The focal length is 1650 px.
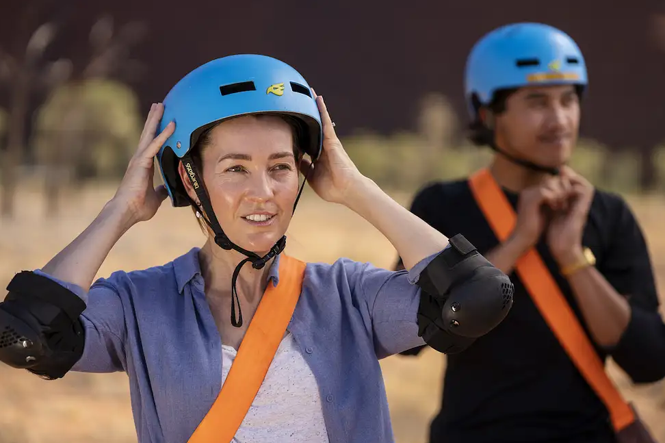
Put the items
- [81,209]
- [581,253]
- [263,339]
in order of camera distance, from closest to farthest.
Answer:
[263,339]
[581,253]
[81,209]

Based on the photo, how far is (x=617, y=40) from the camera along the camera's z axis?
597 inches

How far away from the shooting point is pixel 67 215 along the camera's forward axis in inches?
561

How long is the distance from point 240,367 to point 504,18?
11260 millimetres

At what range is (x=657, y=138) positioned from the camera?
1527 cm

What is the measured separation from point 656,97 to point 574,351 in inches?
382

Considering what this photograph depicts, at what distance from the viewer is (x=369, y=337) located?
14.8ft

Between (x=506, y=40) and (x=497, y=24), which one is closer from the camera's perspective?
(x=506, y=40)

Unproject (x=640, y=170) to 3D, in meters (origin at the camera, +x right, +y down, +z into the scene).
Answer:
(2.89, -0.48, 15.51)

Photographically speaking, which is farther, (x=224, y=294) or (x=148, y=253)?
(x=148, y=253)

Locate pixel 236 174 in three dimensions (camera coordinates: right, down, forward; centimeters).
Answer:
(-26, -13, 446)

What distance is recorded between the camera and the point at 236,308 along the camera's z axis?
462 centimetres

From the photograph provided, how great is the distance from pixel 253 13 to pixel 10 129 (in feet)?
7.74

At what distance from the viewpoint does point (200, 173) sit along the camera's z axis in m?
4.63

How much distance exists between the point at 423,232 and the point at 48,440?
7382mm

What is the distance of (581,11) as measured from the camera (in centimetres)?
1505

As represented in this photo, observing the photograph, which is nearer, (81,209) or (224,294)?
(224,294)

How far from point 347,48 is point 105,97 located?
2.17 m

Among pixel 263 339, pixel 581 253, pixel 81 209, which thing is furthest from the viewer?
pixel 81 209

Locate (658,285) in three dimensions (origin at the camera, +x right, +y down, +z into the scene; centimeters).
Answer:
(303, 60, 1534)

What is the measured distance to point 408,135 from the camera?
15313mm

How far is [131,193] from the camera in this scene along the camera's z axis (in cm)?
456

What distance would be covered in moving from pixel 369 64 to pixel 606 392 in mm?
9048
